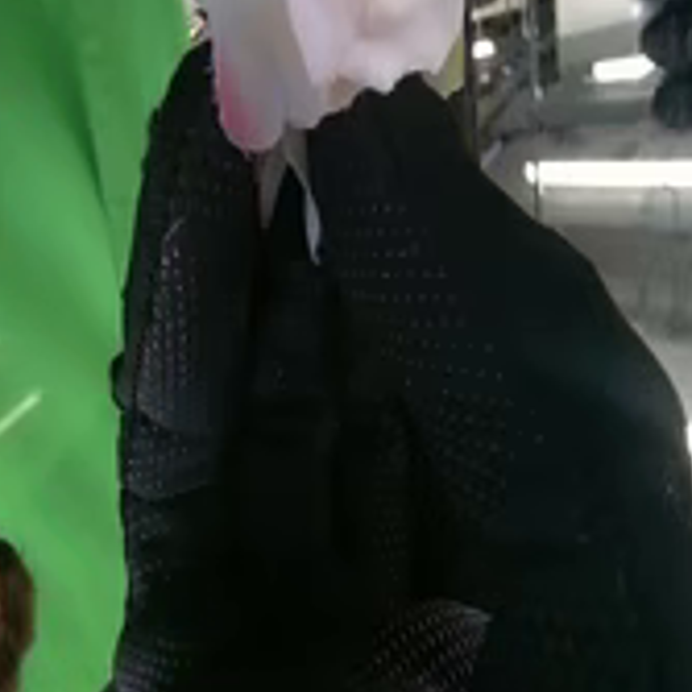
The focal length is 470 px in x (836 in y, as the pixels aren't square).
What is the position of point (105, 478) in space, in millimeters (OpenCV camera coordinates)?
(-652, 202, 1224)

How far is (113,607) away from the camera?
1.28 meters

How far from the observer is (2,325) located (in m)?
0.99

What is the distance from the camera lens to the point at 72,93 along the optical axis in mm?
1072

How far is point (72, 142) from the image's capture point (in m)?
1.08

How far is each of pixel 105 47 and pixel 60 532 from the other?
0.70 m

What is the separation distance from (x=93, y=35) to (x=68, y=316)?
400 mm

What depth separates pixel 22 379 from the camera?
3.377 ft

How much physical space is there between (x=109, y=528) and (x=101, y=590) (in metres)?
0.10

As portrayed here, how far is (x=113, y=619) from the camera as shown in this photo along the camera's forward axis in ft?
4.20

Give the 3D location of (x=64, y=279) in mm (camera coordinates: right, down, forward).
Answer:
(-690, -91, 1090)

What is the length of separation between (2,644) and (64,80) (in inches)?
28.99

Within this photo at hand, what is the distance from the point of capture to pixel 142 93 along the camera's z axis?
1.22 m

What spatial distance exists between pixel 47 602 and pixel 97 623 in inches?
5.85

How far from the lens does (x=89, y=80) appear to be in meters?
1.10

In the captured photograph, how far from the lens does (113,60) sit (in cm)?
115.0

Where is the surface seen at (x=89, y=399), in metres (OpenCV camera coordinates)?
(-0.668, 0.079, 1.167)

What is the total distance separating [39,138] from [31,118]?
3.0 centimetres
